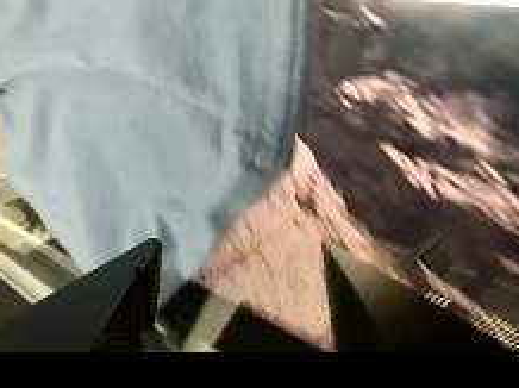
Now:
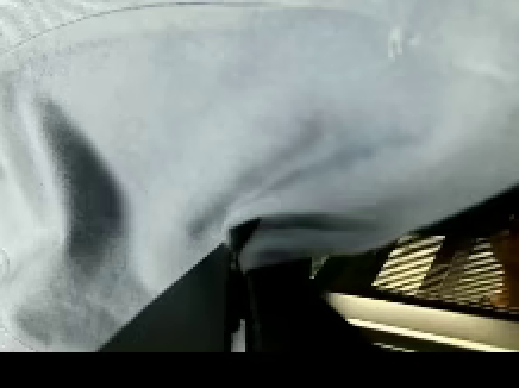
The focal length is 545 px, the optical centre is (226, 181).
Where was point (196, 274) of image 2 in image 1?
on the gripper
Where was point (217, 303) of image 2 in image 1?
on the gripper
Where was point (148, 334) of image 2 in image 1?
on the gripper
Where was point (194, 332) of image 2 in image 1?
on the gripper
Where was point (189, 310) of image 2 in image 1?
on the gripper
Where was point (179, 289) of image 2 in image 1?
on the gripper
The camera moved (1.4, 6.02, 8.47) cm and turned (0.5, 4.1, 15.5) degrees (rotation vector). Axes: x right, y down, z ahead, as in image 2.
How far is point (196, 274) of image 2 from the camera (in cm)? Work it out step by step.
In image 1: it moves with the camera, so can't triangulate
Estimated depth ≈ 13.5 cm
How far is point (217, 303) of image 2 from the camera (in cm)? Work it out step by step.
In image 1: it moves with the camera, so can't triangulate
Estimated depth ≈ 12.2 cm
